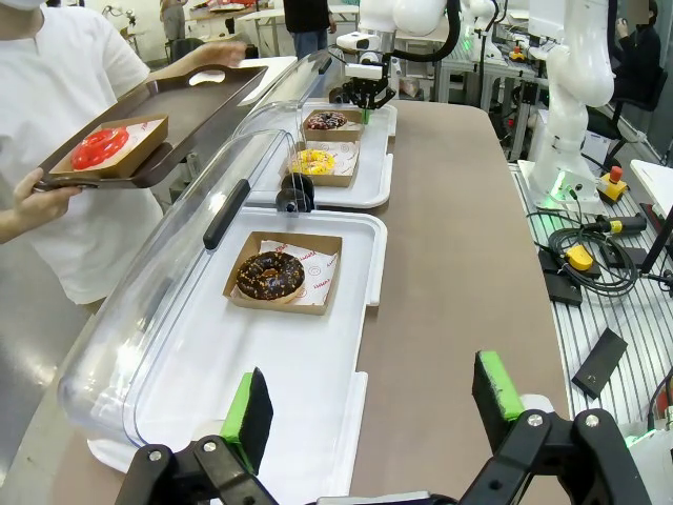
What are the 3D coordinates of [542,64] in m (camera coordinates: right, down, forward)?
(1.291, -1.205, 1.923)

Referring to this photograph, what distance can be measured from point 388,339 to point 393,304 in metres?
0.056

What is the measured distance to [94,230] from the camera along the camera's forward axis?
0.595 meters

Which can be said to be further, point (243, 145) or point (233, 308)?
point (233, 308)

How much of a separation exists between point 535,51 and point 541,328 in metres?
2.225

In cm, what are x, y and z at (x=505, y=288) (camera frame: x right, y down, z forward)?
(24.6, 4.5, 51.4)

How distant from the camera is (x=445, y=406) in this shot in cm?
39.6

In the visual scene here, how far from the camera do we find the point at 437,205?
65.9 centimetres

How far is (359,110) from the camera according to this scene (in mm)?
902

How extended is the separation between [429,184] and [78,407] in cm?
65.9

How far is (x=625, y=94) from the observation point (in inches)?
70.91

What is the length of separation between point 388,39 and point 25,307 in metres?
2.213

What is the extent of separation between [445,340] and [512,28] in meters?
3.078

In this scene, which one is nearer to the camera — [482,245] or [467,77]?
[482,245]

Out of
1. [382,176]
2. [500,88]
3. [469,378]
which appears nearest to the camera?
[469,378]

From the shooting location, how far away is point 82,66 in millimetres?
489

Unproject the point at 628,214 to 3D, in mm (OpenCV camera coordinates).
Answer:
(827, -123, 847)

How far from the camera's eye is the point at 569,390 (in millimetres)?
529

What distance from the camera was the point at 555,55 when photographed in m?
0.725

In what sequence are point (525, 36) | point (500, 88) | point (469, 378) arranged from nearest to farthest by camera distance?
point (469, 378) < point (525, 36) < point (500, 88)

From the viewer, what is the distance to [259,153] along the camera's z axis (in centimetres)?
43.9

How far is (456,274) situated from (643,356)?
0.458 m

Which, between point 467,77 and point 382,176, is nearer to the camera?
point 382,176
